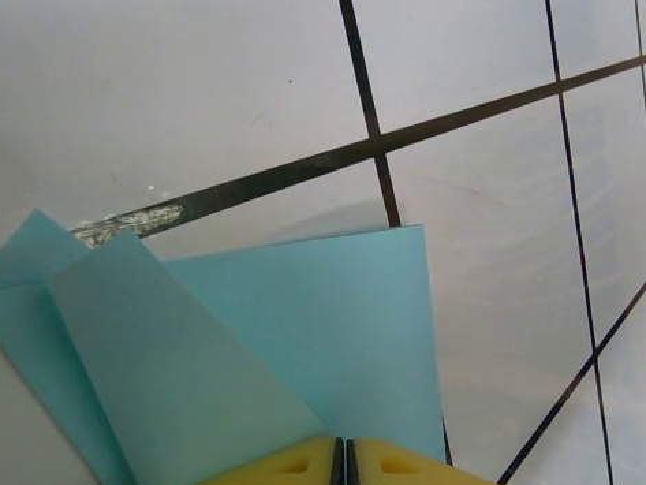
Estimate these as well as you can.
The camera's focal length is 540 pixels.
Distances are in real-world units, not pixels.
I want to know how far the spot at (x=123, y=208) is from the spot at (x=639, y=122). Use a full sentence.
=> A string stretched from the spot at (x=123, y=208) to the spot at (x=639, y=122) would measure 9.8 inches.
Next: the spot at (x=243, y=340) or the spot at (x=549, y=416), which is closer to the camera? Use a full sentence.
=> Comparing the spot at (x=243, y=340) and the spot at (x=549, y=416), the smaller distance from the camera belongs to the spot at (x=243, y=340).
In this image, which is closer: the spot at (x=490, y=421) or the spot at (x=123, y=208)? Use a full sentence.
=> Of the spot at (x=490, y=421) and the spot at (x=123, y=208), the camera is closer to the spot at (x=123, y=208).
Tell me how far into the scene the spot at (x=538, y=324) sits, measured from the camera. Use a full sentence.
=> The distance from the camera to the spot at (x=538, y=324) is 6.6 inches.
